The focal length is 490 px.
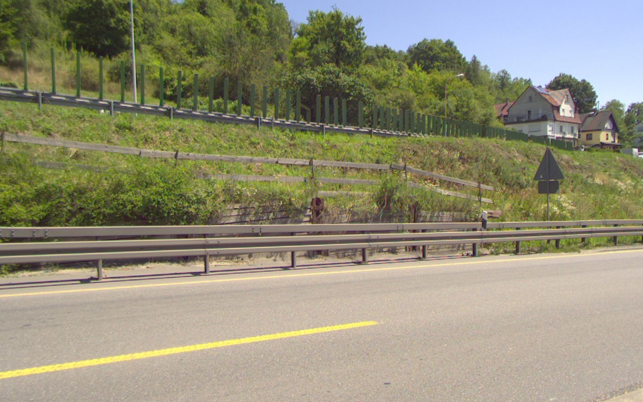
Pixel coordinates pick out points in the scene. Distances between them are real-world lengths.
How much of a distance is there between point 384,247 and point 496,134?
22.1 metres

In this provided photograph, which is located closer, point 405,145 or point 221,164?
point 221,164

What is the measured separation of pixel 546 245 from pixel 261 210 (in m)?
9.37

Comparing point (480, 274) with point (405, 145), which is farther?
point (405, 145)

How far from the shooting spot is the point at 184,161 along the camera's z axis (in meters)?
11.4

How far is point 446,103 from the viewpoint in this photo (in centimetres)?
5331

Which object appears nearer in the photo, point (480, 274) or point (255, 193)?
point (480, 274)

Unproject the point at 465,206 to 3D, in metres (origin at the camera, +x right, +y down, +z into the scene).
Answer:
(4.87, 0.17, 16.68)

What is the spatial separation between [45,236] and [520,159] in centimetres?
2738

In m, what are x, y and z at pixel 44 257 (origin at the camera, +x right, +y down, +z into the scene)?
(-4.49, 0.87, 7.67)

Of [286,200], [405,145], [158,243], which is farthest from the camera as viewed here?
[405,145]

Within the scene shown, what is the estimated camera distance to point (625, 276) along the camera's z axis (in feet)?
32.6

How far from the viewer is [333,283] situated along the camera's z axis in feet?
27.5

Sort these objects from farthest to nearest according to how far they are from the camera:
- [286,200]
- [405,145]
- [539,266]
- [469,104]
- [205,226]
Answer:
[469,104] > [405,145] > [286,200] > [539,266] > [205,226]

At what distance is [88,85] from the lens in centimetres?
3975

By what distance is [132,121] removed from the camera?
14.3m

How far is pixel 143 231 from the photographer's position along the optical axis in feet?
28.7

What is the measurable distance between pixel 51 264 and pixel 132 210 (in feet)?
6.07

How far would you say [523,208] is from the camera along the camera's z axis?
20.6m

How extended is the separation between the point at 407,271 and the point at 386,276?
0.83m

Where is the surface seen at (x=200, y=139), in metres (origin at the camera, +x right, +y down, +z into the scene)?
(-3.97, -1.94, 15.74)

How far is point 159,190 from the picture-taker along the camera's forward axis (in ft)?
34.2

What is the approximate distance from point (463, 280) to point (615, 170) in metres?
34.8
